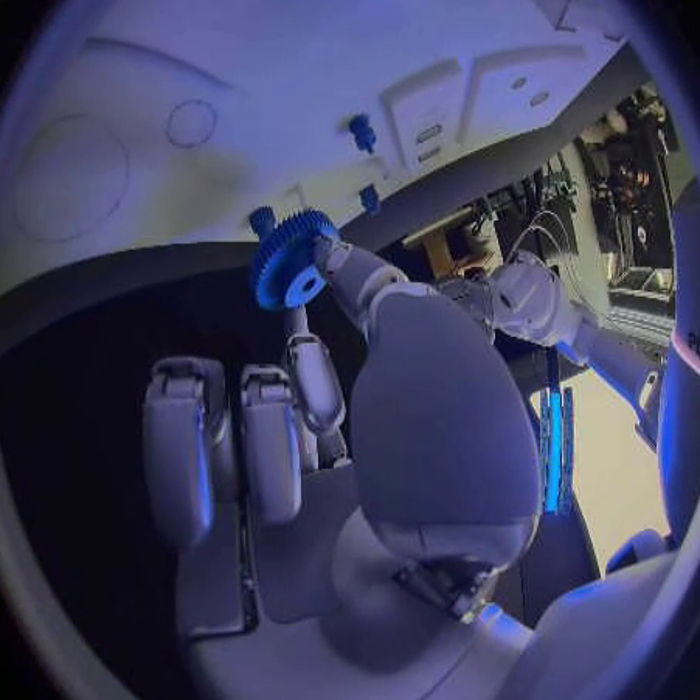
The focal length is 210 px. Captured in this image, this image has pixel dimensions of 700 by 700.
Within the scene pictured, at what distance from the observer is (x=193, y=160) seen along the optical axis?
74 millimetres

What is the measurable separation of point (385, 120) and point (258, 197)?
0.354 feet

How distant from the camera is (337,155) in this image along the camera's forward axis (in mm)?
139

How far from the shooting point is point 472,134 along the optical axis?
0.15 metres

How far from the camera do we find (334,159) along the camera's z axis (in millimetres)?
141

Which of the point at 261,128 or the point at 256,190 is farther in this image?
the point at 256,190

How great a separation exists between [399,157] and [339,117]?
0.329 feet

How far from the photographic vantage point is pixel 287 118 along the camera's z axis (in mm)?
85

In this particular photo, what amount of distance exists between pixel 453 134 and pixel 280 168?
167 mm

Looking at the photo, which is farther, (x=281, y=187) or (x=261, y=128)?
(x=281, y=187)

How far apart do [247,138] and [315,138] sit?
0.156 feet

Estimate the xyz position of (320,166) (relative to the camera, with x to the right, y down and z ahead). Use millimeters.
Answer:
(-24, -118, 143)

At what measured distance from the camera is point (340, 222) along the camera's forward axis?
286 millimetres

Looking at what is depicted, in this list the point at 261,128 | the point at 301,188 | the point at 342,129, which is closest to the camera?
the point at 261,128

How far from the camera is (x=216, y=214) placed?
126 millimetres

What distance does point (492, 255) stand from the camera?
1391 mm

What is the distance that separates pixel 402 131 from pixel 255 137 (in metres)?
0.11

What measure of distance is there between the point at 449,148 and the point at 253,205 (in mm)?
207

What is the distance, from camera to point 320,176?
0.511 feet

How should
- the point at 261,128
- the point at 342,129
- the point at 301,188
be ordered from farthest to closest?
the point at 301,188 → the point at 342,129 → the point at 261,128

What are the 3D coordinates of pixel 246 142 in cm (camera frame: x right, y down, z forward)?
(-5.8, -9.1, 8.5)

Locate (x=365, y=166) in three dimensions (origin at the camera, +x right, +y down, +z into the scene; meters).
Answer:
(0.015, -0.140, 0.171)

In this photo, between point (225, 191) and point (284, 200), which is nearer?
point (225, 191)
